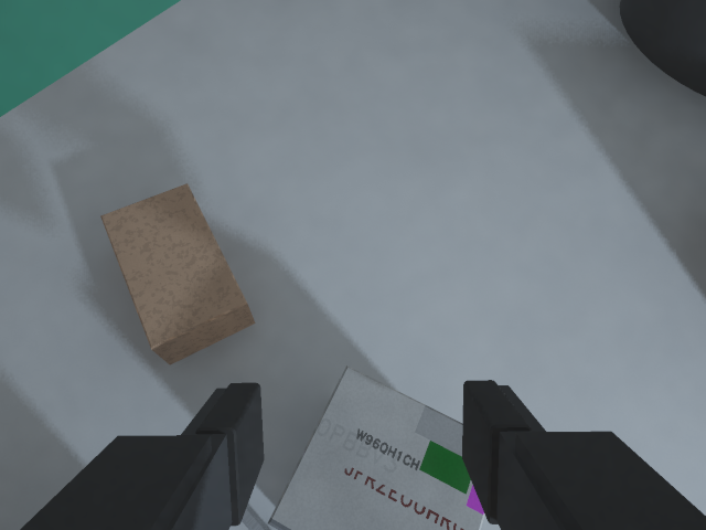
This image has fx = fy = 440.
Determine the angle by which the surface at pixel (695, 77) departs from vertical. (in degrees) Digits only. 20
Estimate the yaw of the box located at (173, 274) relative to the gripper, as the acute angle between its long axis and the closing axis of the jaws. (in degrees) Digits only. 60
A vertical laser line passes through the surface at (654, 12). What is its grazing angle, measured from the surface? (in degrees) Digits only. 13
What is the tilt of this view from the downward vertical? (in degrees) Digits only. 28
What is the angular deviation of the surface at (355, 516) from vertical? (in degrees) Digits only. 90
